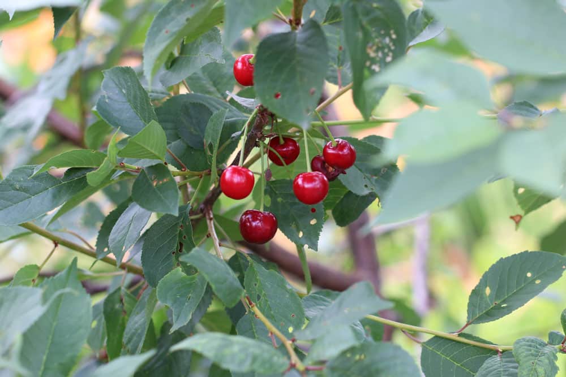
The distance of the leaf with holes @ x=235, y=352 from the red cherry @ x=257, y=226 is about 13.7 centimetres.
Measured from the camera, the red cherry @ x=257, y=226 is 50.1 centimetres away.
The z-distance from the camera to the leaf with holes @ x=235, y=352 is 37.3 centimetres.
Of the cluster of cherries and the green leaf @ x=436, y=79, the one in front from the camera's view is the green leaf.
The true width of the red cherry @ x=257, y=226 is 2.1 centimetres.
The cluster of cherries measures 6.6 centimetres across.
